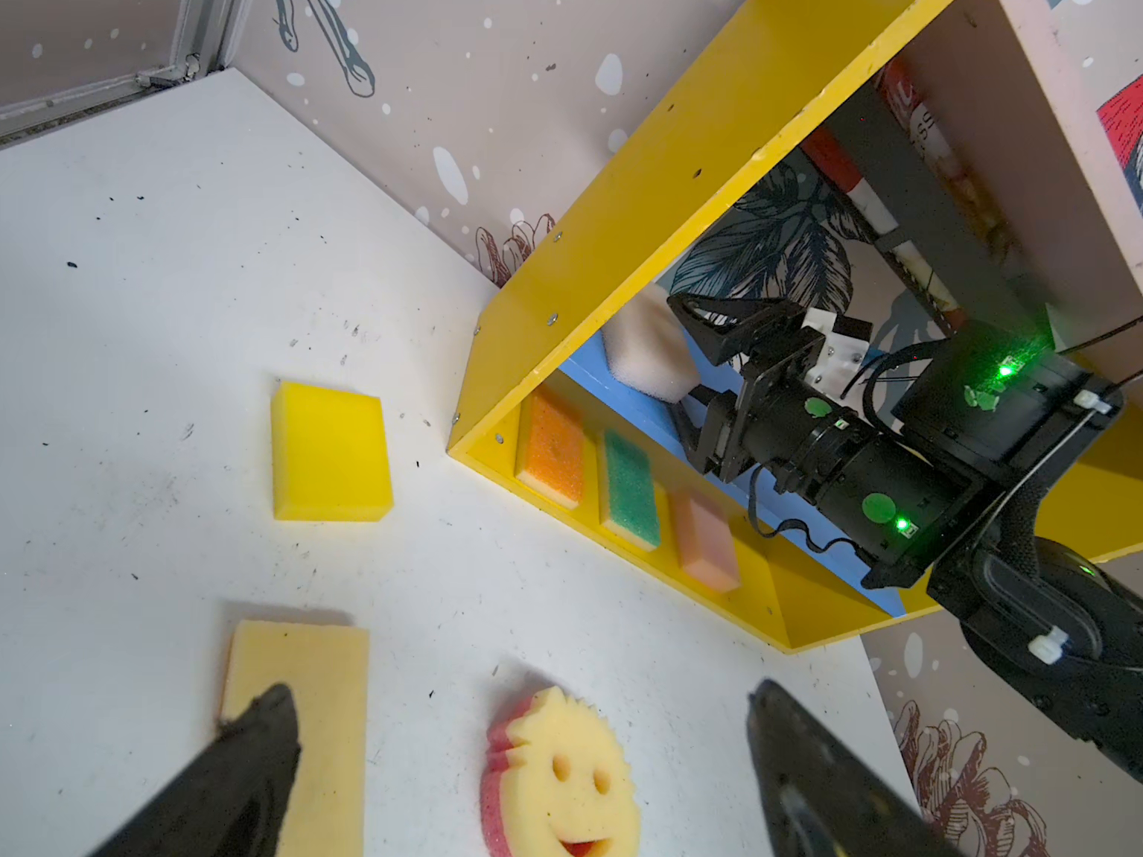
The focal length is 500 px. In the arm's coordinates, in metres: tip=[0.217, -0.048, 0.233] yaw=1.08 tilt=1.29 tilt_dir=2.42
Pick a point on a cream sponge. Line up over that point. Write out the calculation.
Cream sponge: at (648, 355)
Spot straight below the gripper: (198, 828)
Error right in the image ≈ 0.171 m
Error up in the image ≈ 0.261 m
Image right, in the arm's axes = (cos(yaw), sin(yaw)) = (cos(1.08), sin(1.08)) = (0.471, 0.882)
Image up, in the arm's axes = (-sin(yaw), cos(yaw)) = (-0.882, 0.471)
Move = error right × image right + error up × image up = 0.171 × (0.471, 0.882) + 0.261 × (-0.882, 0.471) = (-0.150, 0.274) m
New position = tip + move = (0.217, -0.048) + (-0.150, 0.274) = (0.067, 0.226) m
Length of the move = √((-0.150)² + 0.274²) = 0.312 m
Lined up to begin with (within 0.02 m)? 0.312 ≥ 0.02, so no
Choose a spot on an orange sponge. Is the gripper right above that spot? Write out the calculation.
Orange sponge: at (554, 450)
Spot straight below the gripper: (198, 828)
Error right in the image ≈ 0.197 m
Error up in the image ≈ 0.275 m
Image right, in the arm's axes = (cos(yaw), sin(yaw)) = (cos(1.08), sin(1.08)) = (0.471, 0.882)
Image up, in the arm's axes = (-sin(yaw), cos(yaw)) = (-0.882, 0.471)
Move = error right × image right + error up × image up = 0.197 × (0.471, 0.882) + 0.275 × (-0.882, 0.471) = (-0.150, 0.303) m
New position = tip + move = (0.217, -0.048) + (-0.150, 0.303) = (0.067, 0.255) m
Length of the move = √((-0.150)² + 0.303²) = 0.338 m
Lined up (within 0.02 m)? 0.338 ≥ 0.02, so no
